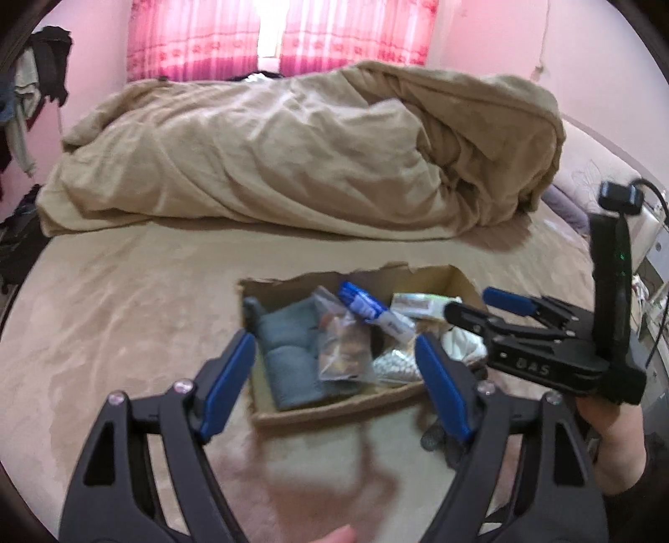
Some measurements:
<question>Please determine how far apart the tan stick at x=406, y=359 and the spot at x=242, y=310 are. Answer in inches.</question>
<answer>No tan stick in view, so I can't say.</answer>
<question>Which has the larger distance to the camera, the spot at x=362, y=239 or the blue tissue pack?</question>
<answer>It would be the spot at x=362, y=239.</answer>
<question>how far is it the spot at x=486, y=103 to the spot at x=173, y=318
Answer in inches.</question>
<answer>Approximately 21.3 in.</answer>
<question>At which pixel can you see the bunched beige duvet, and how far away, in inches?</question>
<answer>x=314, y=154, 13.8 in</answer>
<question>Locate the open cardboard box and estimate the distance from the camera (inches).</question>
<answer>x=334, y=411, 6.7 in</answer>
